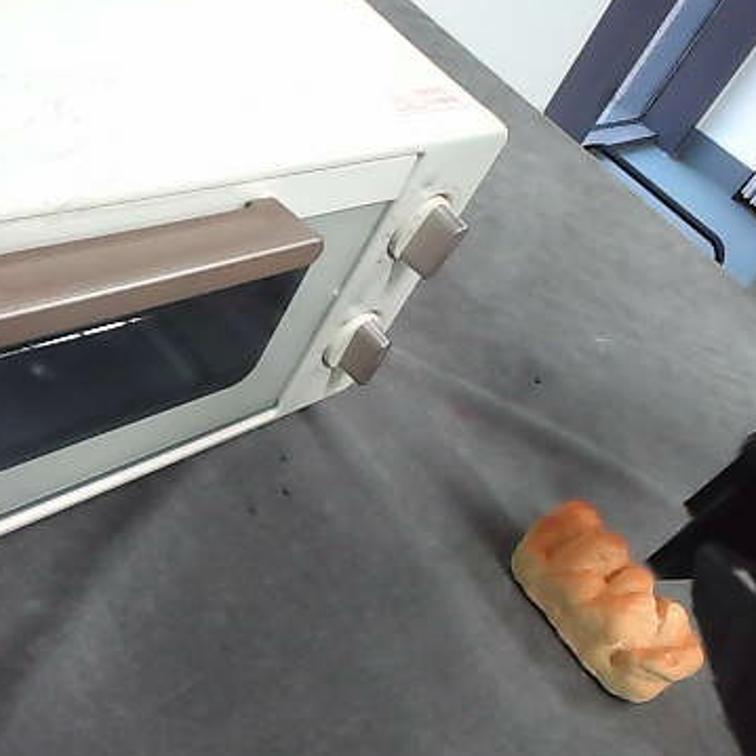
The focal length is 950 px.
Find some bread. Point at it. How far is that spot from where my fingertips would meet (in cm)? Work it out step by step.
Where the fingertips would meet: pixel (350, 578), depth: about 12.3 cm
Bread: pixel (607, 601), depth: about 47.8 cm
Forward = object depth - fingertip depth = 47.8 - 12.3 = 35.5 cm
Right of the fingertips: about 13.1 cm
Down from the fingertips: about 9.6 cm
Straight-line distance = sqrt(forward^2 + right^2 + down^2) = sqrt(35.5^2 + 13.1^2 + 9.6^2) = 39.0 cm
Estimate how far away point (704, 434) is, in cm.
71.0
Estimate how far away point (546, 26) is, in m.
1.540
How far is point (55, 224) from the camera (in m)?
0.264
